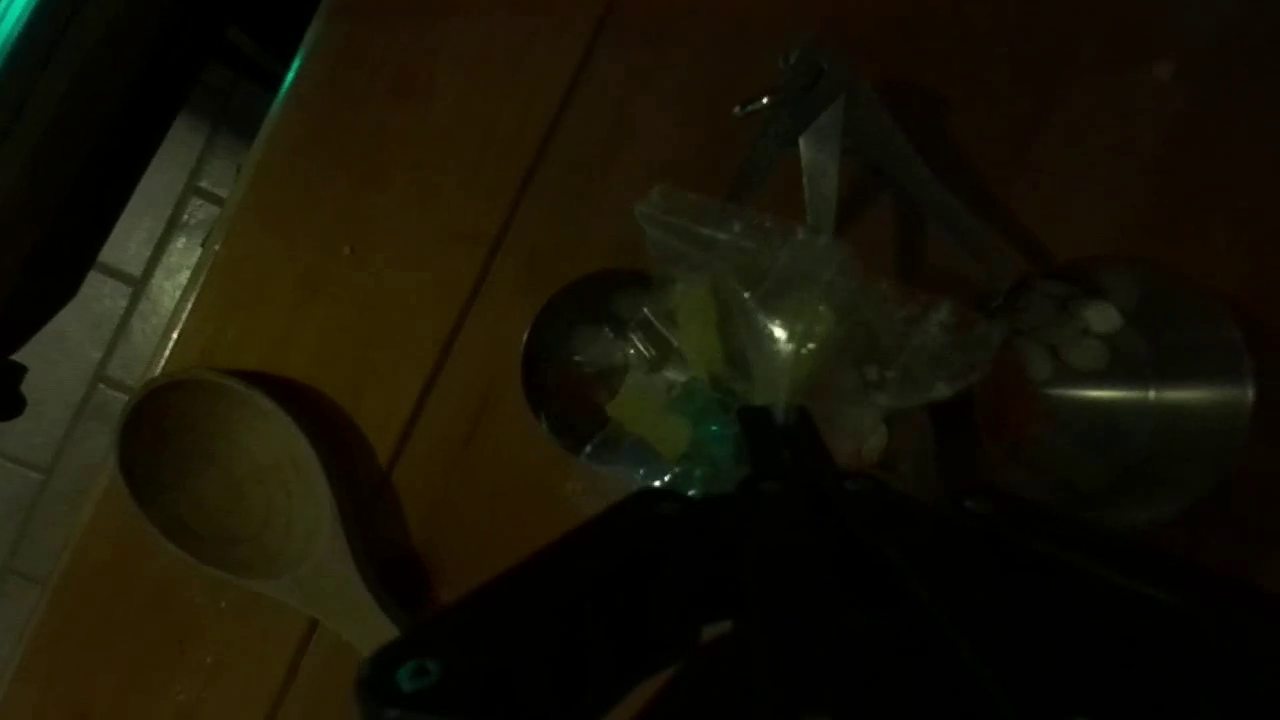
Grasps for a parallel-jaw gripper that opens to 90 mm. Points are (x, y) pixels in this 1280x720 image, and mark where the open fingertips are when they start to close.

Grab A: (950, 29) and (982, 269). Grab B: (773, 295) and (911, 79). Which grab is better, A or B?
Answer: B

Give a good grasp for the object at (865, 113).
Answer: [[799, 273], [902, 112]]

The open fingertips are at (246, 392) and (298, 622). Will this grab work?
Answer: No

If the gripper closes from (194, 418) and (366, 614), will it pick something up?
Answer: No

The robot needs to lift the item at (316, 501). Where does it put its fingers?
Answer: [[176, 584], [366, 433]]

